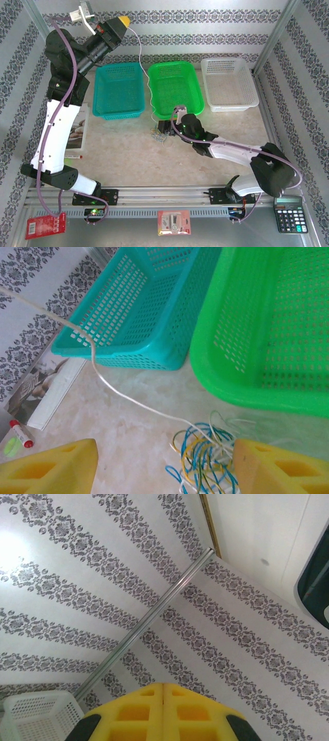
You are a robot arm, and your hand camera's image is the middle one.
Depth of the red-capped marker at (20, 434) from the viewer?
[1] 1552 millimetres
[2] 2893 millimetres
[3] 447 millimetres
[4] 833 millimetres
3
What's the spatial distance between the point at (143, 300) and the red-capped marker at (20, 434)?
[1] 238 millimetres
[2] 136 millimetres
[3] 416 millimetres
3
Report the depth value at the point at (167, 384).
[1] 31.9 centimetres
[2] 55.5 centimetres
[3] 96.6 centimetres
1
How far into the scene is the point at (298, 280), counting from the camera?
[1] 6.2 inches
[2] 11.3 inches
2
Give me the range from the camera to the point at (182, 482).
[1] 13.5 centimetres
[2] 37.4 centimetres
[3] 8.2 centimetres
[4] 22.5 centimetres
4
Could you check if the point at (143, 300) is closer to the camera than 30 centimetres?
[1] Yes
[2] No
2
